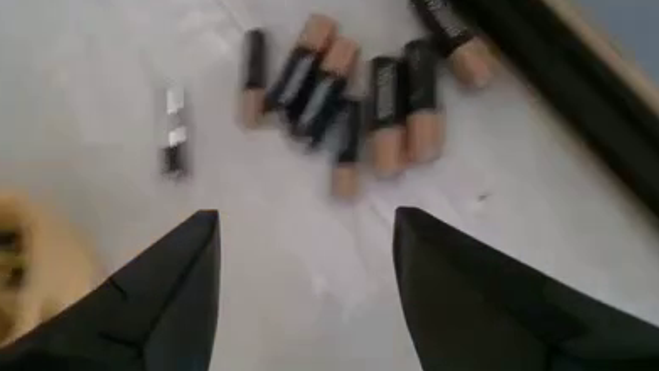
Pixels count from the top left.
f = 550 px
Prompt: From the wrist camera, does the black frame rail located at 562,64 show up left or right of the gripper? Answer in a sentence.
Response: To bring the tool in line with the black frame rail located at 562,64, nudge it right.

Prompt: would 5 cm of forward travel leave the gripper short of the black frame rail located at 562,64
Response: yes

